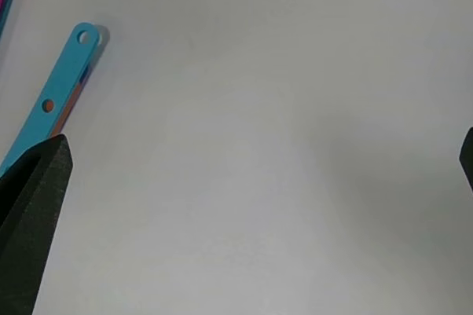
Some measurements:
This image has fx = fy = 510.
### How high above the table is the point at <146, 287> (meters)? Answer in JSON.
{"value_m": 0.000}

